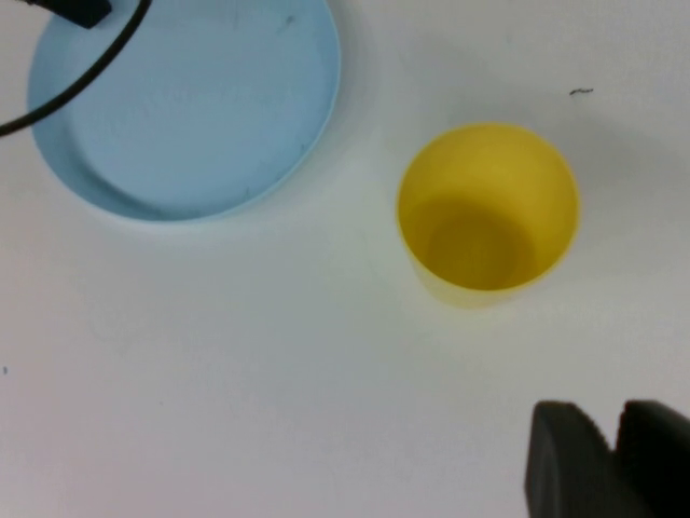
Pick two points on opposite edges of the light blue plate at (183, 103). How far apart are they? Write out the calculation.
True size ≈ 17.3 cm
Edge pixels: (59, 110), (331, 110)
Apparent size = 331 − 59 = 272 px
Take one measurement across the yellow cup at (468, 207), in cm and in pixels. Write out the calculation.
True size ≈ 7.9 cm
Edge pixels: (397, 207), (578, 207)
Apparent size = 578 − 397 = 181 px
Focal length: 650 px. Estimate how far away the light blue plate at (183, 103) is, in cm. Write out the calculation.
Distance from the camera = focal length × true size ÷ apparent size = 650 × 17.3 ÷ 272 = 41.3 cm
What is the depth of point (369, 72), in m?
0.407
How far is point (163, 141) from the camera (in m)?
0.409
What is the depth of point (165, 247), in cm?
39.4
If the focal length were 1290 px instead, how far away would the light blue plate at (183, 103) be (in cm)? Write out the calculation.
Distance from the camera = focal length × true size ÷ apparent size = 1290 × 17.3 ÷ 272 = 82.0 cm
